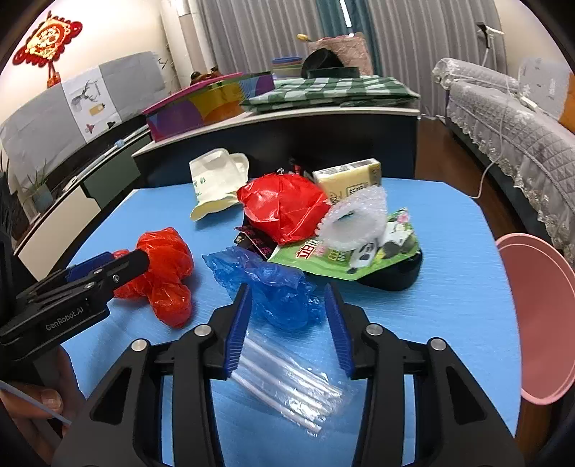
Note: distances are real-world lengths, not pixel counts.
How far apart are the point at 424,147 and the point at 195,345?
4.584 feet

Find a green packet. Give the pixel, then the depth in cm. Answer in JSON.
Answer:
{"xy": [345, 258], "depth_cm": 16.7}

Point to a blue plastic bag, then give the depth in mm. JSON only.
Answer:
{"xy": [269, 283], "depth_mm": 130}

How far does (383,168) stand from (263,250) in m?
0.208

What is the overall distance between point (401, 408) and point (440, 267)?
16.9 cm

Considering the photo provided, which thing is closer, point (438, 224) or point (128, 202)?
point (438, 224)

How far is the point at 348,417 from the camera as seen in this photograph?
10.2 cm

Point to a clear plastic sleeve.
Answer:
(288, 388)

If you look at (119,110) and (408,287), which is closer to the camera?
(408,287)

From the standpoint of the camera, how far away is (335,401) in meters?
0.113

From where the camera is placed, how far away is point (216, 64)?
1630mm

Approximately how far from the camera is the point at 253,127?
0.296 m

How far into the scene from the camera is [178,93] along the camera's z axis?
30.8 cm

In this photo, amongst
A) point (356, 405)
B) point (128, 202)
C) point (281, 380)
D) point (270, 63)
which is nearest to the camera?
point (356, 405)

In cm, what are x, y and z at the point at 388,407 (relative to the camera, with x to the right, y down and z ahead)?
(2.6, 4.5, 4.0)

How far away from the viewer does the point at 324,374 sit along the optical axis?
129 mm

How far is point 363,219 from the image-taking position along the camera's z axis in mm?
149

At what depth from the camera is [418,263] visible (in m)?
0.148

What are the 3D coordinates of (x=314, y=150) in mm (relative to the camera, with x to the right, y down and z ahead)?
(39, -120, 293)

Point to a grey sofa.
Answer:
[510, 122]

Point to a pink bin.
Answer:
(539, 312)

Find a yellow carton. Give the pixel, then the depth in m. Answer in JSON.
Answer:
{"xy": [348, 176], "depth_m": 0.216}

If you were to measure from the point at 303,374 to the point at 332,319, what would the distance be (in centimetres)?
6.9
